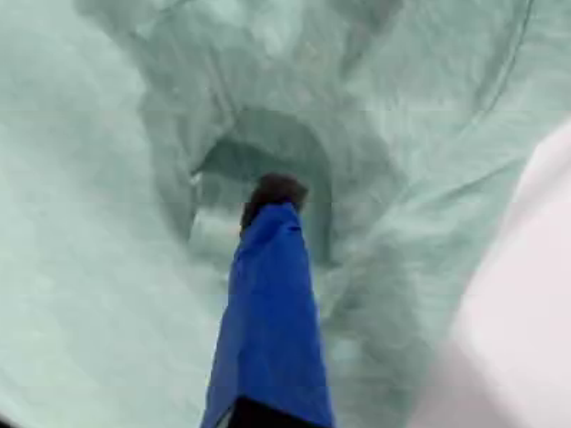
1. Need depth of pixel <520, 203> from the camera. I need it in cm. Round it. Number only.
19
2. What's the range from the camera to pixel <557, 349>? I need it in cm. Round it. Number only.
20
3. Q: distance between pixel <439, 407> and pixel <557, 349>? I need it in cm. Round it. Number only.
4
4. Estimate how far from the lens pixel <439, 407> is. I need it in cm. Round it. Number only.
21
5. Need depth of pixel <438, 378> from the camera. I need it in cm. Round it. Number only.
21
